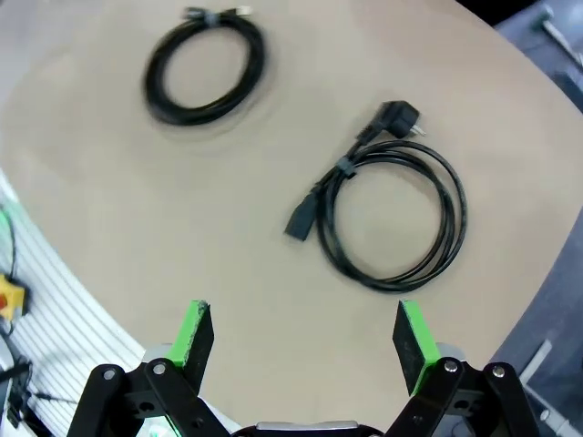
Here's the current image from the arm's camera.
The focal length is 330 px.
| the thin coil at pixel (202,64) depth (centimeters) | 36 |
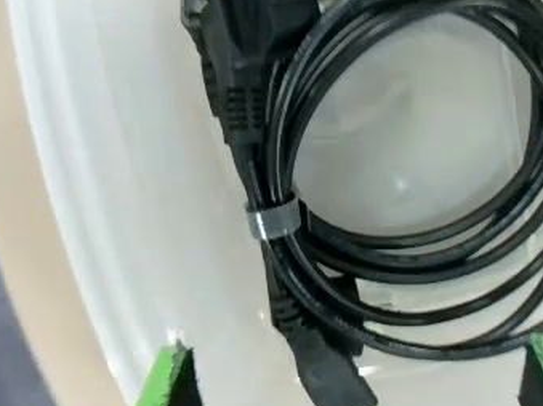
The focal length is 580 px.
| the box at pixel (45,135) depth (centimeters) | 15 |
